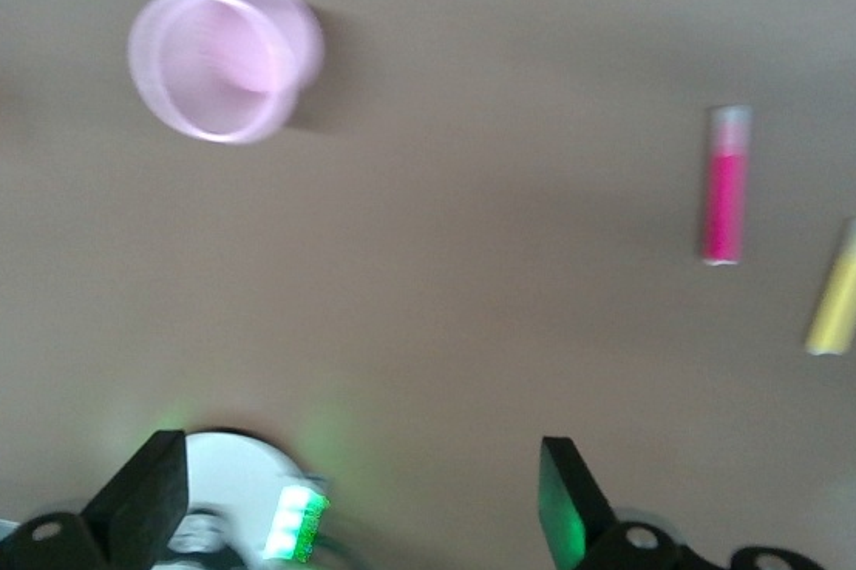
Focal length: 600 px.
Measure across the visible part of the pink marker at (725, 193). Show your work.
Physical size ≈ 12.6 cm
Endpoints: (722, 262), (731, 106)
Size in the image = √((731 - 722)² + (262 - 106)²) = 156 px
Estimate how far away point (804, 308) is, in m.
0.513
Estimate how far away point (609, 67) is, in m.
0.428
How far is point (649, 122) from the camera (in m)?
0.446
